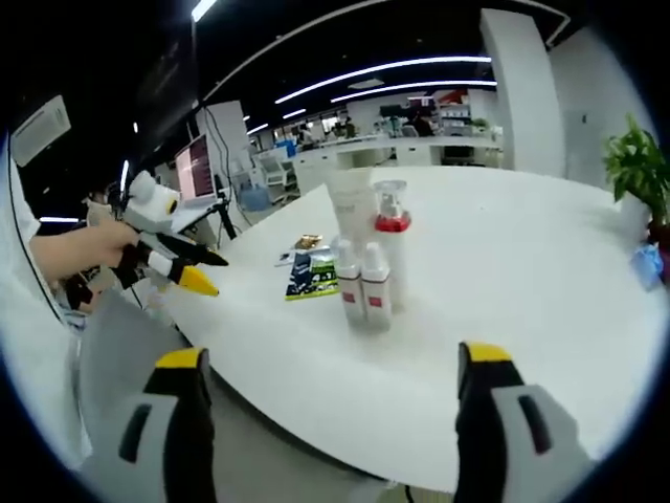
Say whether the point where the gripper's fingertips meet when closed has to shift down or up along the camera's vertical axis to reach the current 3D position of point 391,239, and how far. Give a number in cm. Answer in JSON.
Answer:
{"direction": "up", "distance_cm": 6.7}

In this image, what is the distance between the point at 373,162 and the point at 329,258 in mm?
3405

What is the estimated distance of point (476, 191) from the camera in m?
0.596

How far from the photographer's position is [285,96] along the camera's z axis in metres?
4.251

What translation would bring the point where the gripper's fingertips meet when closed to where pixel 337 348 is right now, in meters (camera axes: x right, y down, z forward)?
(-0.006, 0.066, 0.125)

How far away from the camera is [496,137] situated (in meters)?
3.033

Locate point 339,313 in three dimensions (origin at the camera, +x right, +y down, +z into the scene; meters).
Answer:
(0.009, 0.091, 0.306)

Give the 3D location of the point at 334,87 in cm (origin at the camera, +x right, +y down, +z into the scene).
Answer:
(3.3, -397.4, 428.6)

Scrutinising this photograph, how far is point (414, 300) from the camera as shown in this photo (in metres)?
0.291

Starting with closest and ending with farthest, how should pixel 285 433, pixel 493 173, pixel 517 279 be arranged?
pixel 285 433
pixel 517 279
pixel 493 173

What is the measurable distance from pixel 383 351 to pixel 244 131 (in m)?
5.072

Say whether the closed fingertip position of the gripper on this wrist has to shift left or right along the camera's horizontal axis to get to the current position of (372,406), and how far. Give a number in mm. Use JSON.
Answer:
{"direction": "right", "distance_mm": 28}

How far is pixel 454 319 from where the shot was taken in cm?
24.1

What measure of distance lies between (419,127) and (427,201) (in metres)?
3.089

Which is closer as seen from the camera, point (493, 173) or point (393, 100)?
point (493, 173)

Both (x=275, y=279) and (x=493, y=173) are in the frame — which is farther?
(x=493, y=173)

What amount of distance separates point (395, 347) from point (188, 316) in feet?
1.278

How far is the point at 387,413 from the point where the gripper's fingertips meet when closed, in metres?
0.117

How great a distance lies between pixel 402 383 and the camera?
191 mm

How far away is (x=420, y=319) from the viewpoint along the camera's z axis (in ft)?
0.854

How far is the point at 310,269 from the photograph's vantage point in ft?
1.371

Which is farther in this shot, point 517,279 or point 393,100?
point 393,100

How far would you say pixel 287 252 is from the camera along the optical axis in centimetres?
51.1

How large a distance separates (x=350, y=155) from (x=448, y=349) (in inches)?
118.51

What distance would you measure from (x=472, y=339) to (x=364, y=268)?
0.160 meters

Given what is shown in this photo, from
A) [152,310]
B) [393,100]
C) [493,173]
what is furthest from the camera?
[393,100]

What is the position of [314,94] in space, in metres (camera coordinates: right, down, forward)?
(-0.459, -3.851, 4.438)
